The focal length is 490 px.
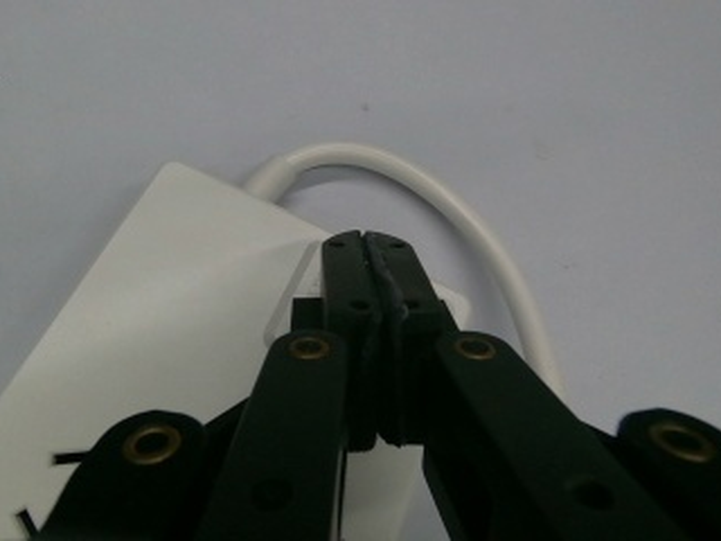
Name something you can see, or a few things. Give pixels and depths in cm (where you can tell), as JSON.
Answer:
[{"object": "power strip", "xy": [134, 348], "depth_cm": 10.2}, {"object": "cable", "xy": [460, 213]}]

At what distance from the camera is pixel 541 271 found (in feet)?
0.516

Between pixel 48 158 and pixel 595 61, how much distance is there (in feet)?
0.655

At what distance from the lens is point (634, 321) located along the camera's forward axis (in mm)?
157

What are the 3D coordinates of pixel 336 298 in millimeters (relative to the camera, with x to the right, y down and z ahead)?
(-4, 5, 84)

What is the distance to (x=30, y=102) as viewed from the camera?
0.143 metres

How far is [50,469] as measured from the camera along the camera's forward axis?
0.090 metres

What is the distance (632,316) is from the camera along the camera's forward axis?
15.8 cm

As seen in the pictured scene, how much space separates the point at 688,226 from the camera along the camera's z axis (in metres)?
0.176

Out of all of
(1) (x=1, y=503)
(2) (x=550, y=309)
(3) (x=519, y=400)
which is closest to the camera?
(3) (x=519, y=400)

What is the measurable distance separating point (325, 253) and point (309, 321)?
24mm

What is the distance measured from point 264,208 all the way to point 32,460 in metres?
0.072

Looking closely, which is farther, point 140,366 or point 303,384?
point 140,366

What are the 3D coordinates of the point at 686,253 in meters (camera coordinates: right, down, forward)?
(0.109, -0.006, 0.171)

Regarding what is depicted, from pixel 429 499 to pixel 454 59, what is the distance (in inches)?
5.87

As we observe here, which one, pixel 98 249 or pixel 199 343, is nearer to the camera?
pixel 199 343

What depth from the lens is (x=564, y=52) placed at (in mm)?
196

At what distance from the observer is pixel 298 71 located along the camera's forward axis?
16.7 centimetres
